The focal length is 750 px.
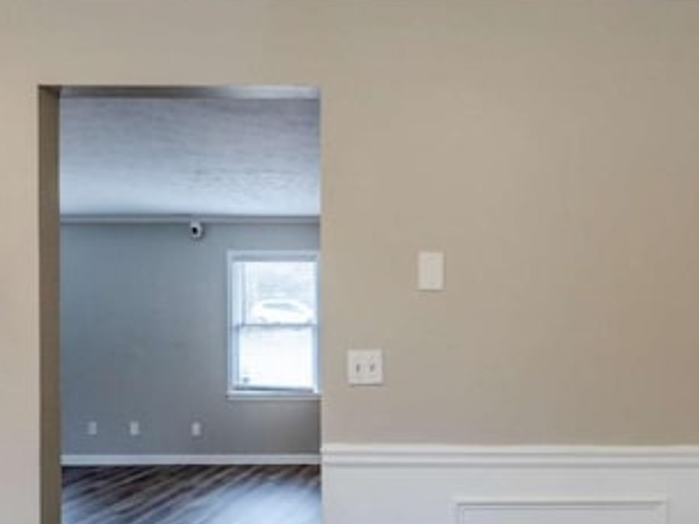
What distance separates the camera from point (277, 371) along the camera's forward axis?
304 inches

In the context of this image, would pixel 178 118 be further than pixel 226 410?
No

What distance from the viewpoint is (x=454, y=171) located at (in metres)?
2.46

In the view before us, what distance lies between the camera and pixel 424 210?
2465 millimetres

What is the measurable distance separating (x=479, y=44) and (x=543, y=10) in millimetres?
237

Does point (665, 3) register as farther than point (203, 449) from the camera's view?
No

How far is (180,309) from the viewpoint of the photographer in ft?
25.8

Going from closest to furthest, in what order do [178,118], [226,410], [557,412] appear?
1. [557,412]
2. [178,118]
3. [226,410]

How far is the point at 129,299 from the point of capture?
7973 millimetres

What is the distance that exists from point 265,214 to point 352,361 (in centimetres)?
521

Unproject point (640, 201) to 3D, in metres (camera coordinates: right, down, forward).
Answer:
(0.94, -0.20, 2.36)

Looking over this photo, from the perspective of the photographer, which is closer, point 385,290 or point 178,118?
point 385,290

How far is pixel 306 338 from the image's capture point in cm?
770

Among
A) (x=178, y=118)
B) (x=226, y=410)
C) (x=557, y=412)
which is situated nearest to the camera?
(x=557, y=412)

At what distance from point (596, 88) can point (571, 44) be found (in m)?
0.16

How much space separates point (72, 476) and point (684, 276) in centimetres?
646

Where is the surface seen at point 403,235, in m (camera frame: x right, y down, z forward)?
(0.18, -0.08, 2.47)

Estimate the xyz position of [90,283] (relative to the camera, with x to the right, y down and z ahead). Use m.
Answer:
(-2.50, 0.26, 8.05)

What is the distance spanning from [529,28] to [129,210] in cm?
569

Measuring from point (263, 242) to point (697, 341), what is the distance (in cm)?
584

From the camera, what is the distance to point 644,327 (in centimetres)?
231

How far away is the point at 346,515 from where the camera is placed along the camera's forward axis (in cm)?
241

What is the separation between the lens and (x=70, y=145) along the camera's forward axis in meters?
5.16
